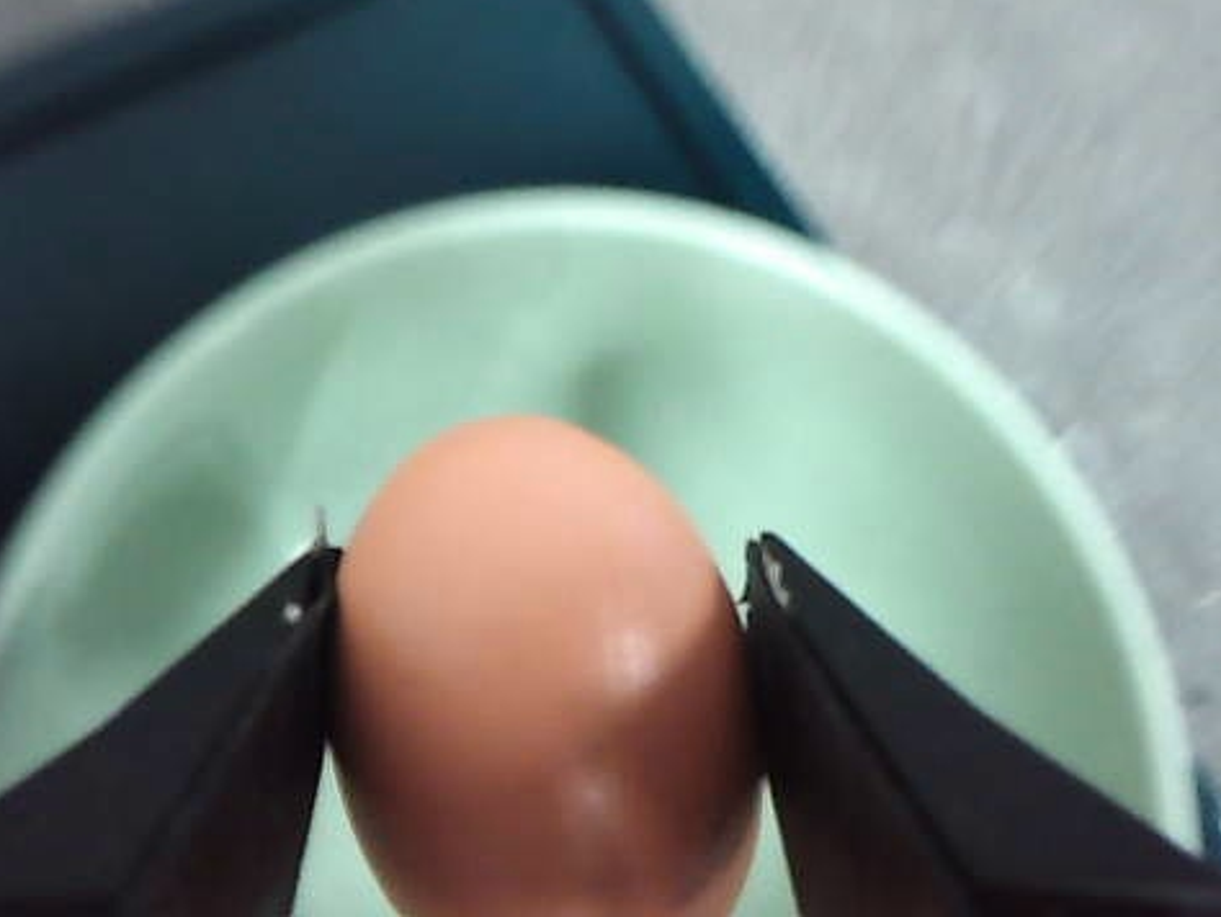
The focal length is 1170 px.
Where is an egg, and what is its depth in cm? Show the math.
Position in the image: (547, 717)
Opposite edges: (336, 667), (745, 667)
Apparent span = 745 - 336 = 409 px
Physical span ~ 3.9 cm
Distance = focal length * physical span / apparent span = 1170 * 3.9 / 409 = 11.2 cm
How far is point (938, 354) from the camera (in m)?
0.148
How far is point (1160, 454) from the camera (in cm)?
21.6
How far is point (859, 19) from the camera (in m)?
0.235
